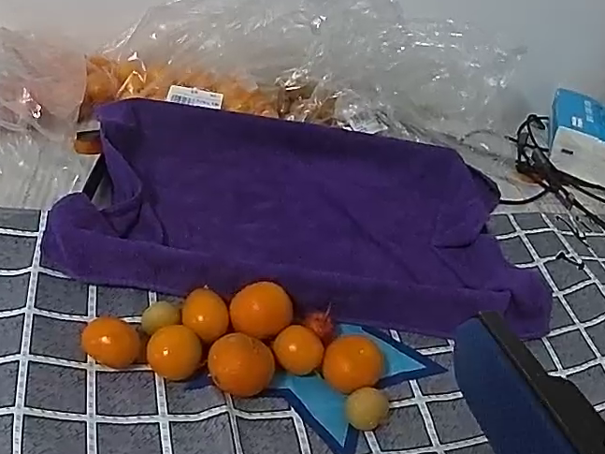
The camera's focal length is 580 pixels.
Prompt: After a horizontal flip of the picture, which one should I tell a viewer is the rightmost, the smooth orange at 238,364 or the small yellow-green fruit at 364,406?
Response: the smooth orange

Prompt: Shove the small yellow-green fruit at 364,406 away from the smooth orange at 238,364: does it go right or left in this picture?
Response: right

